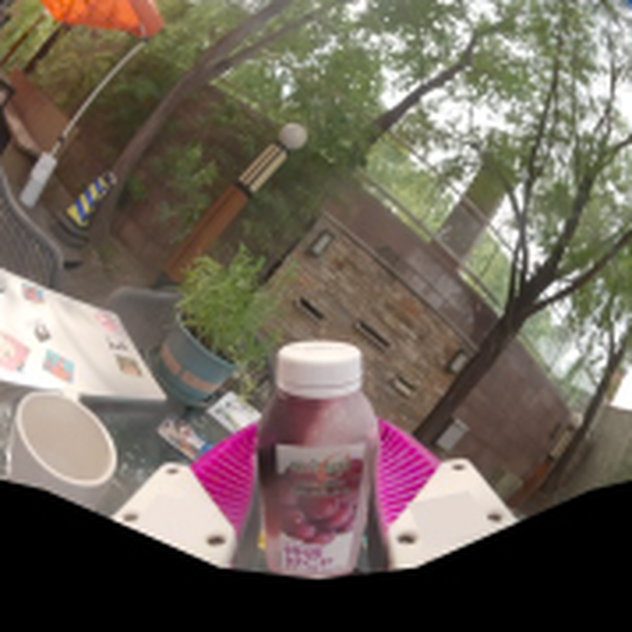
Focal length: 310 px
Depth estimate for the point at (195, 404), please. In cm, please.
I'd say 53.3 cm.
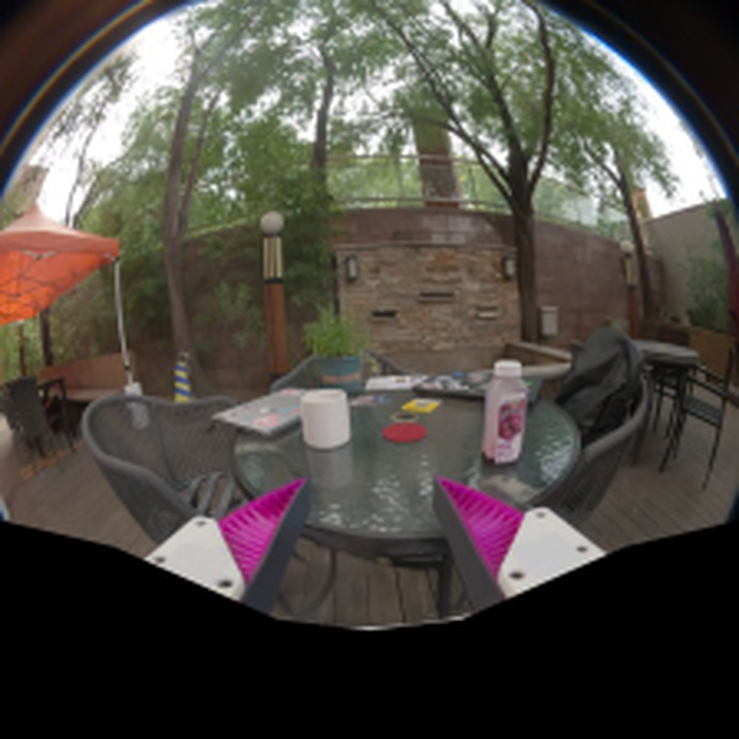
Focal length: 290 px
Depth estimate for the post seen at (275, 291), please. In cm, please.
I'd say 269.6 cm.
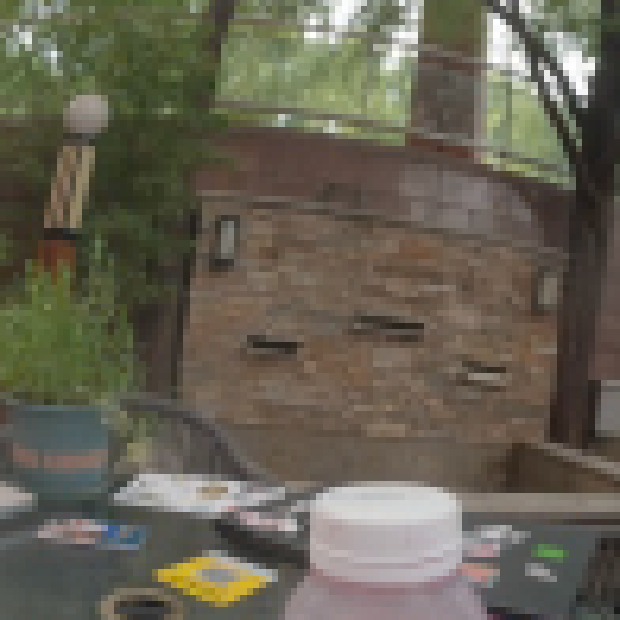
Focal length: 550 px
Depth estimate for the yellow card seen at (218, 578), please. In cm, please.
I'd say 42.1 cm.
